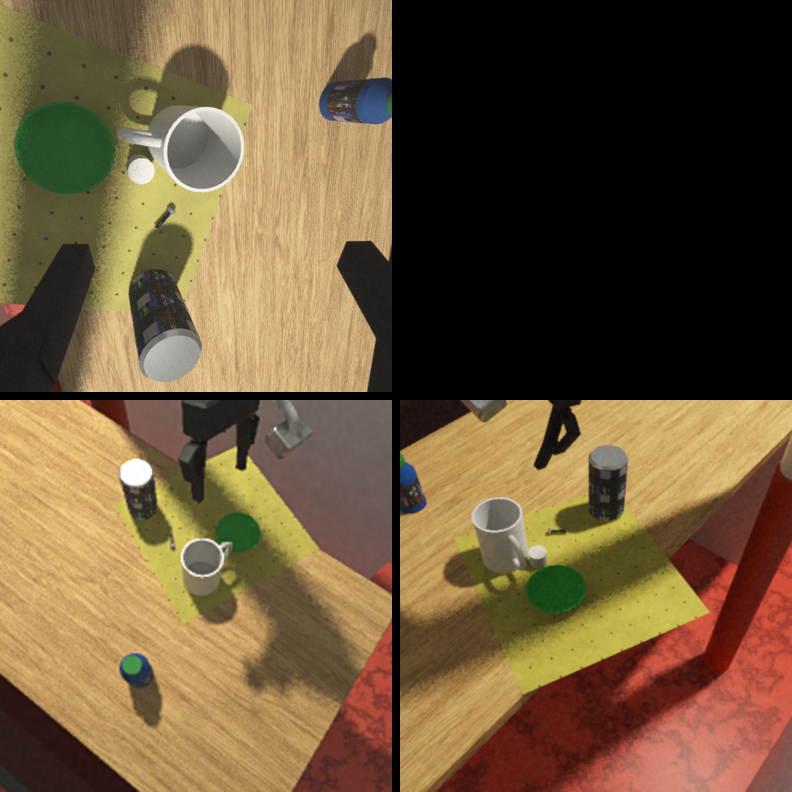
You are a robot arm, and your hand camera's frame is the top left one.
- the bowl at <64, 148> vs the spot at pixel <158, 266>, which is further away
- It's the spot at pixel <158, 266>.
- the can at <162, 327> vs the mug at <192, 146>, which is further away
- It's the mug.
- Give me the depth of the cylinder at <140, 169>. (in inches)
- The cylinder at <140, 169> sits about 12.7 inches away.
- which one closer to camera, the spot at pixel <276, 277> or the bottle at <367, 100>?
- Looks like the bottle at <367, 100>.
- Which is nearer in depth, the spot at pixel <279, 229> or the bolt at <165, 217>?
- The bolt at <165, 217> is in front.
- distance camera the spot at pixel <292, 101>
(in inches)
- Looks like 15.1 inches.
- how far away is the spot at pixel <245, 91> from the camera in this shot
(in inches)
- Estimated at 14.1 inches.
- What depth does the camera see the spot at pixel <146, 343> at? (in inches)
- Close to 11.1 inches.
